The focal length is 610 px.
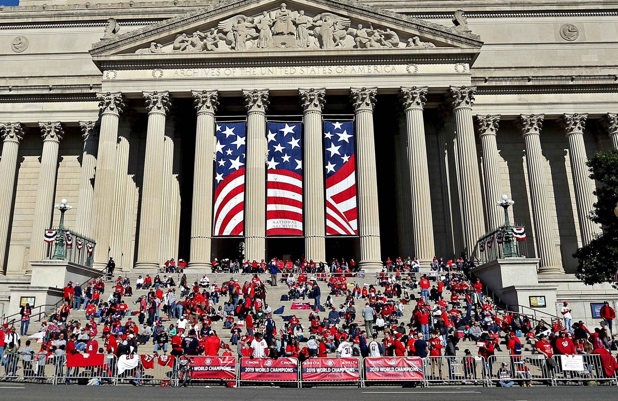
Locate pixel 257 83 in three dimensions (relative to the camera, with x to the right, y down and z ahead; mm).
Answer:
(-3169, -7189, 36950)

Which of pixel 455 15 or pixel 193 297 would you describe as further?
pixel 455 15

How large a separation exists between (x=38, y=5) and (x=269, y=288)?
42475mm

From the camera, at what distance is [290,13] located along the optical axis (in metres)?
38.0

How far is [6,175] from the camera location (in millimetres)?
41955

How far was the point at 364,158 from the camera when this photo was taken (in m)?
35.1

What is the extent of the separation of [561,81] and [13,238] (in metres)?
39.0

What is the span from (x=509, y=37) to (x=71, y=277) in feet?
132

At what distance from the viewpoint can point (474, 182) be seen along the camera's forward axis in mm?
35471

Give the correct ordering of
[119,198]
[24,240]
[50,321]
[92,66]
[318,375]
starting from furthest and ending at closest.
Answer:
[92,66] > [24,240] > [119,198] > [50,321] > [318,375]

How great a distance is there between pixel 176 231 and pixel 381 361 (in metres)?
22.3

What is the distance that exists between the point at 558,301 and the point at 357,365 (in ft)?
46.8

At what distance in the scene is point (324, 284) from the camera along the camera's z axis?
29.8 meters

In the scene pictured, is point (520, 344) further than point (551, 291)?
No

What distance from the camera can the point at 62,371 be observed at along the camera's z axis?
1843cm

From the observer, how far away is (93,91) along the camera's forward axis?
42099 mm

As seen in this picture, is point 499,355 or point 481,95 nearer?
point 499,355

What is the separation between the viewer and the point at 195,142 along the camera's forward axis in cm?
3932

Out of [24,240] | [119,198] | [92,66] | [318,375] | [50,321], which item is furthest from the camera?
[92,66]

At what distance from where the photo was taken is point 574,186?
41.1m

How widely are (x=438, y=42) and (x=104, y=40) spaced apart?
818 inches

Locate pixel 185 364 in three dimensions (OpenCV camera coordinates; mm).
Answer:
(-3541, 4670, 17820)

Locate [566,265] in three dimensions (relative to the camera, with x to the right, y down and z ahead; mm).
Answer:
(16911, 4243, 41000)
